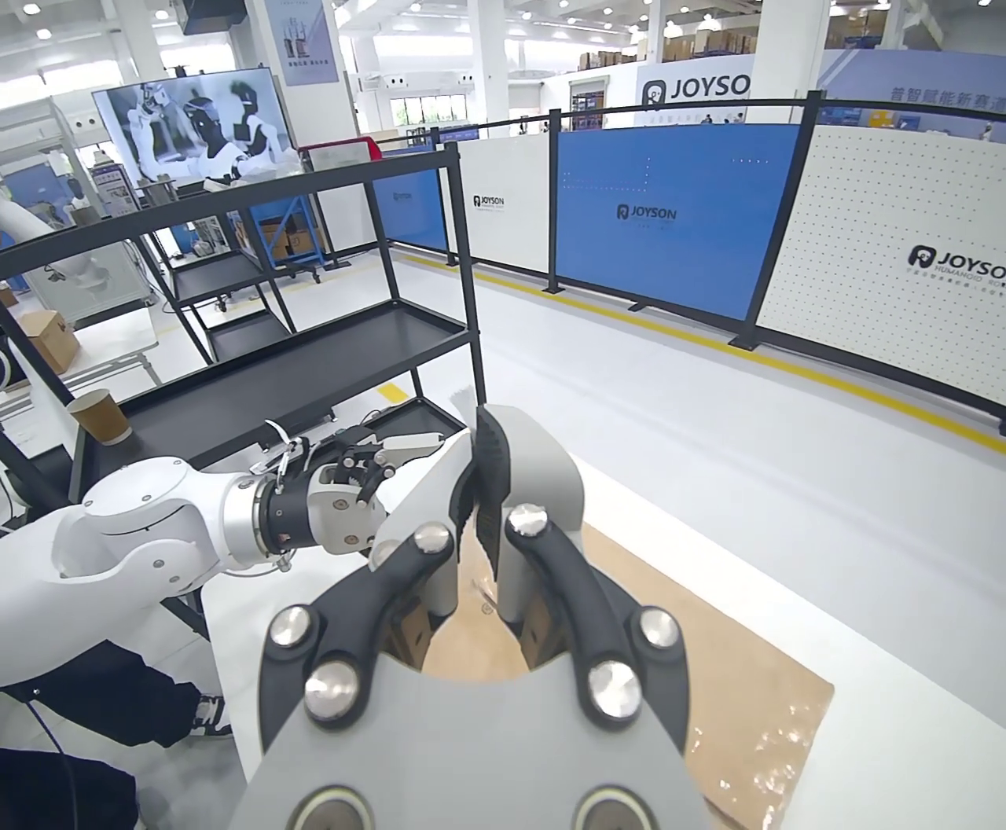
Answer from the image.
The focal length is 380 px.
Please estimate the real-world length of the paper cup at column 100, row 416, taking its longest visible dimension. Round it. 10 cm
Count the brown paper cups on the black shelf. There is one brown paper cup on the black shelf.
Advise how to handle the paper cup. Grip gently, keep upright
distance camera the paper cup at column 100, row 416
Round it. 61 cm
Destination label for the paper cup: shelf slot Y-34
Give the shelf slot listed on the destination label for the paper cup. The paper cup should go to shelf slot Y-34.
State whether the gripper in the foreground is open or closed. Closed or nearly closed
